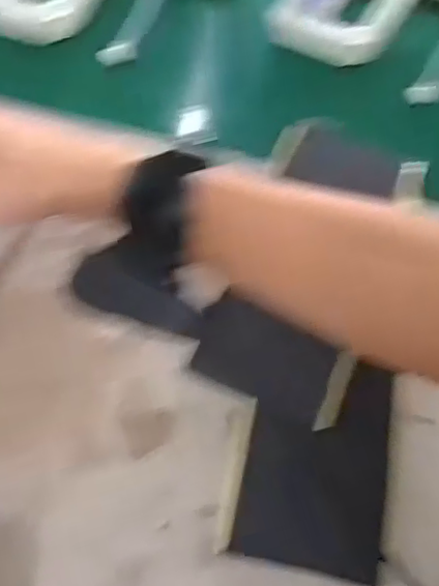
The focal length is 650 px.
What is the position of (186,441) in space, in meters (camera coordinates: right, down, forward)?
(-0.020, 0.091, 0.401)

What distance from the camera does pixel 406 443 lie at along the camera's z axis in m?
0.401

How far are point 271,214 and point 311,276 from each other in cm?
3.7

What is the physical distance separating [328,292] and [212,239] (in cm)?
6.4

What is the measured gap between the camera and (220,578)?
0.377 metres

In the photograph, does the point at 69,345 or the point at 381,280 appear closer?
the point at 381,280

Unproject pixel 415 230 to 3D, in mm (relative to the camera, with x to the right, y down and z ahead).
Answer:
(87, -28, 289)

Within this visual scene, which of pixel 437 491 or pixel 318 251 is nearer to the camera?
pixel 318 251

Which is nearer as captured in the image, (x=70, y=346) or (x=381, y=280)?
(x=381, y=280)

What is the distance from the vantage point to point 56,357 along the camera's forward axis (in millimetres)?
407

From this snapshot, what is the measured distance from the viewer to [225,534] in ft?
1.249

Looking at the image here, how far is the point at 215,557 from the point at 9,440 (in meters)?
0.141

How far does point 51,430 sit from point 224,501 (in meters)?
0.114

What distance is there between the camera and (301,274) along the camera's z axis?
0.324m

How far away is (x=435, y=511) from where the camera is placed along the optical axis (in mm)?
394

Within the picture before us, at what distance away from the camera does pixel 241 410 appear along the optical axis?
1.311 feet

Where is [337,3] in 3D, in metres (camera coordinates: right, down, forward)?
(0.103, -0.254, 0.559)

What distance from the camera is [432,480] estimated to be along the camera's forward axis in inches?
15.66

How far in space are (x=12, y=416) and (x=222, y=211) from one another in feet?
0.621

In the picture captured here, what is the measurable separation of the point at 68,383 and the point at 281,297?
15.5 centimetres

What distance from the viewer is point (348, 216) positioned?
30.0cm
